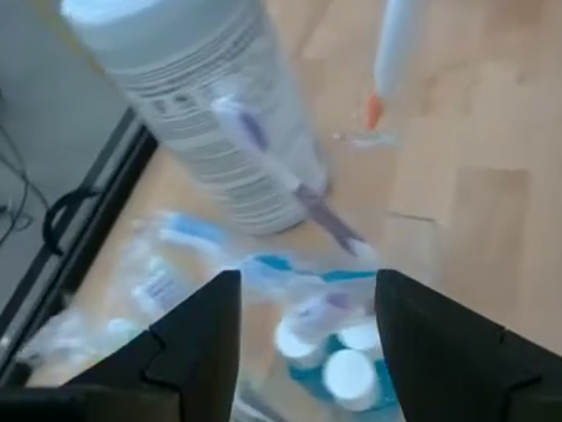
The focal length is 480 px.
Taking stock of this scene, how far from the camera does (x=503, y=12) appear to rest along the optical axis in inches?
16.87

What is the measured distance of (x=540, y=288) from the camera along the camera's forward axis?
29.2cm

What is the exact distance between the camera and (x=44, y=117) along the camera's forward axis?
2220 millimetres

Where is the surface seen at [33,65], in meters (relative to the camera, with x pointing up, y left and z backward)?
(0.804, 1.371, -2.560)

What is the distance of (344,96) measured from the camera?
1.431 feet

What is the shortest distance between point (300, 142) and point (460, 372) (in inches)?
10.32

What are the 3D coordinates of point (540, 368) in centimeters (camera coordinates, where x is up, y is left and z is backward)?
(-2.1, -3.4, -6.4)

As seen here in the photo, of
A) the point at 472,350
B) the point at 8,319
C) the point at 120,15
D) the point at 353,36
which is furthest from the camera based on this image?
the point at 8,319

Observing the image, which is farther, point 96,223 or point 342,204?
point 96,223

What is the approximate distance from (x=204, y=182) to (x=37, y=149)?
2.060 meters

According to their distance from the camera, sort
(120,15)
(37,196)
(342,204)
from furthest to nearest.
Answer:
1. (37,196)
2. (342,204)
3. (120,15)

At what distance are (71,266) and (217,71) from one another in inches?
9.80

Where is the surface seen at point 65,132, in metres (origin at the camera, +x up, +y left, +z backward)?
(0.355, 0.968, -2.094)

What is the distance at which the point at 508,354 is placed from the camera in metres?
0.068

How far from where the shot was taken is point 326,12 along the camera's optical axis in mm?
515

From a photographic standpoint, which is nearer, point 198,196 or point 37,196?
point 198,196

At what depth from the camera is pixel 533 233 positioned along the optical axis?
1.020 ft

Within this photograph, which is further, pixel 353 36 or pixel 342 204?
pixel 353 36

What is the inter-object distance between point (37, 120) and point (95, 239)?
2116 millimetres

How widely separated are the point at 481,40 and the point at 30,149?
214.1cm

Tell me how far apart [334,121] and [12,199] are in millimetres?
1924

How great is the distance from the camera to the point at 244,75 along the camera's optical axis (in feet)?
0.867

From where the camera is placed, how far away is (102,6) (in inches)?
8.88
